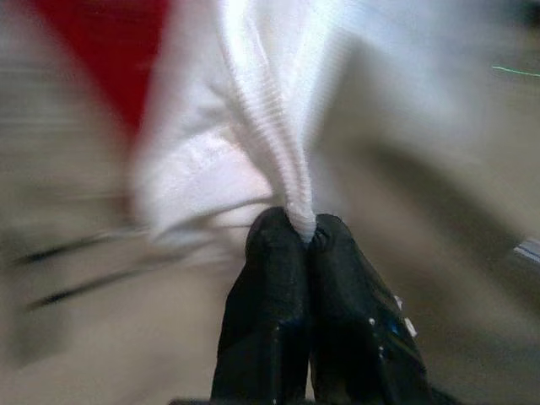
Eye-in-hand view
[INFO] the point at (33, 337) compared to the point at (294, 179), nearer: the point at (294, 179)
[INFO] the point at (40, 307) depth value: 824 mm
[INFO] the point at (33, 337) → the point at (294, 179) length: 974 mm
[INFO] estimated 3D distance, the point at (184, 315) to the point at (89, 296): 240 mm
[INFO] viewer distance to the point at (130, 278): 852 mm
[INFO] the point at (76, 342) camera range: 799 mm
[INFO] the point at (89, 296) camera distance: 832 mm
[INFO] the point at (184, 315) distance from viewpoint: 818 mm
